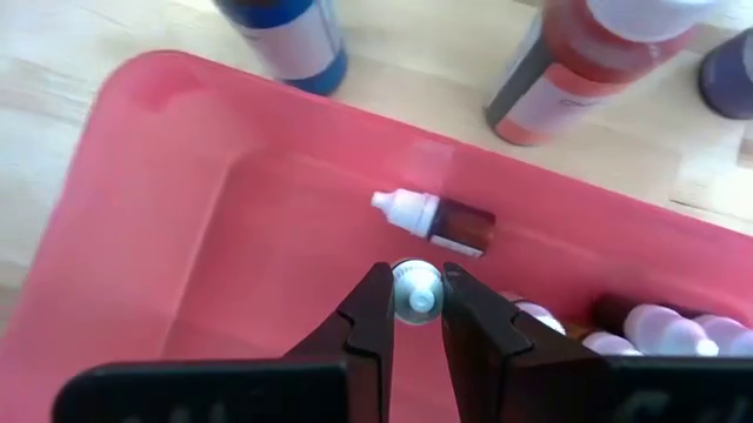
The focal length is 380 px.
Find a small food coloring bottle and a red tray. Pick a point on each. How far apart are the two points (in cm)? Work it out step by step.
Small food coloring bottle: pixel (414, 289), depth ≈ 10.1 cm
Red tray: pixel (178, 248), depth ≈ 16.3 cm
Difference in the image plane ≈ 9.7 cm
Depth difference = 16.3 - 10.1 = 6.2 cm
Distance = sqrt(difference in the image plane^2 + depth difference^2) = sqrt(9.7^2 + 6.2^2) = 11.5 cm
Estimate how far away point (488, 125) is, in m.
0.167
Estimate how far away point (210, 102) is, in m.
0.130
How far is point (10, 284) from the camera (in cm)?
16.9
